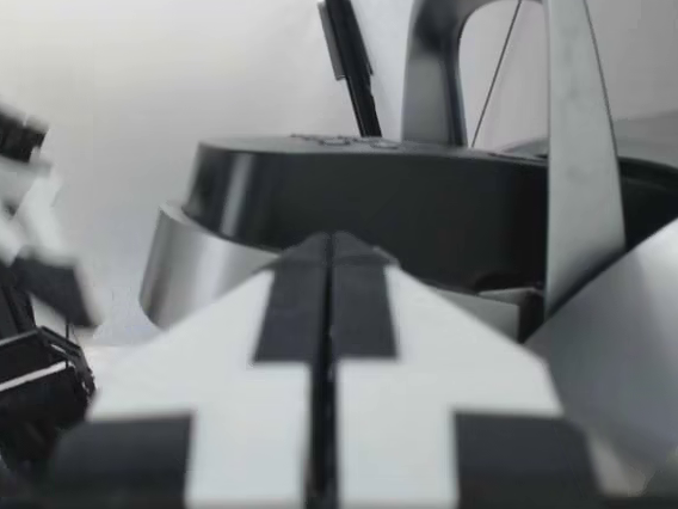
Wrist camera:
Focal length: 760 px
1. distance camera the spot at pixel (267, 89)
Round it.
34in.
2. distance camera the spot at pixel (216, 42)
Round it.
33in.
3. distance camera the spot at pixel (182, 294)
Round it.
7in.
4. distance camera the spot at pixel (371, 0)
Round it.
30in.
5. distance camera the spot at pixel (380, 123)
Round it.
33in.
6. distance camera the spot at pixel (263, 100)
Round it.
34in.
